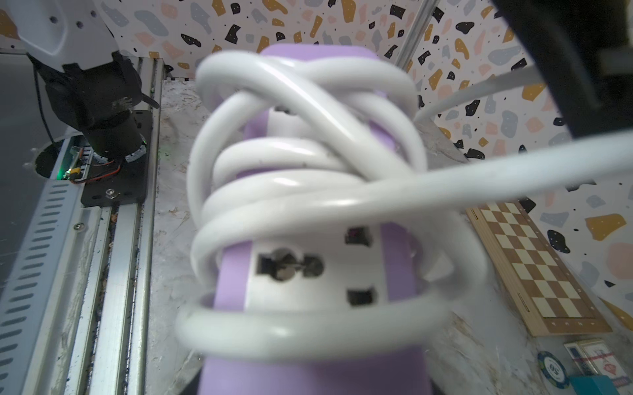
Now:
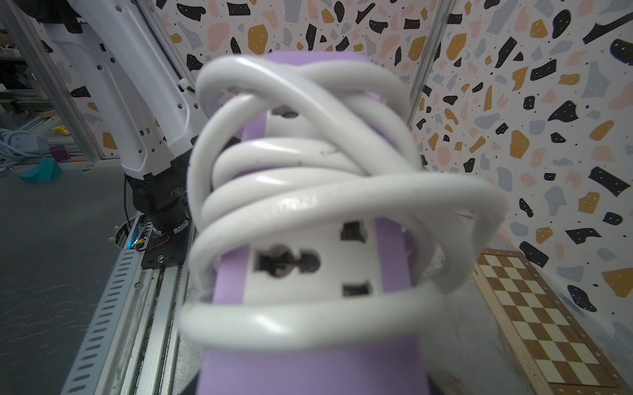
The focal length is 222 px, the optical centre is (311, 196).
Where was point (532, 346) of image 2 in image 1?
[529, 285]
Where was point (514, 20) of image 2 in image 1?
out of view
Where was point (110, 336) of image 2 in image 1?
[44, 294]
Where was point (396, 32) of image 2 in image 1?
out of view
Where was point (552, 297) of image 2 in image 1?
[542, 240]
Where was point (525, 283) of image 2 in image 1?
[520, 228]
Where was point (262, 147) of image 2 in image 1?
moved
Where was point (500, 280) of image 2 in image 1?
[500, 224]
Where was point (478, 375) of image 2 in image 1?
[479, 313]
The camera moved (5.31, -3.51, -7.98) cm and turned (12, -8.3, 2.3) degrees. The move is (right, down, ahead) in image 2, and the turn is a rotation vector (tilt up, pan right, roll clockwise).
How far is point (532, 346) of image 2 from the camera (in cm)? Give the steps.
In image 1: (529, 285)
Lens distortion: small, but non-square pixels can throw off triangulation
Estimated depth ≈ 34.2 cm
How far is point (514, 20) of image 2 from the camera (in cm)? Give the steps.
In image 1: out of view, so can't triangulate
Estimated depth ≈ 50.8 cm
